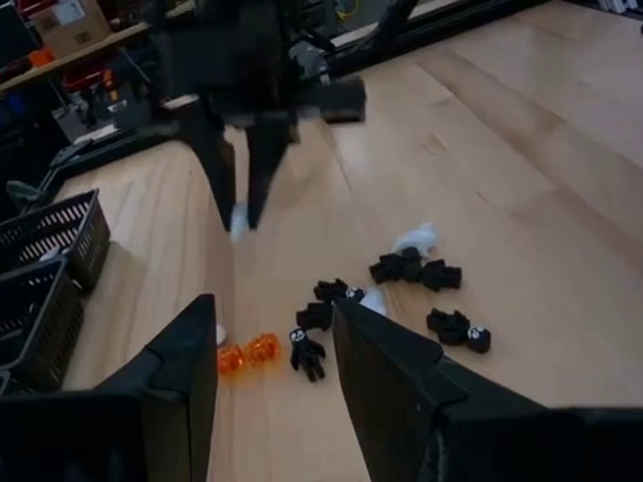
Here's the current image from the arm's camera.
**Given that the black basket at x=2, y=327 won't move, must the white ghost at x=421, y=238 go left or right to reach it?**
Left.

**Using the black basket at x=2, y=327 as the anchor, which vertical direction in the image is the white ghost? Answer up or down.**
Up.

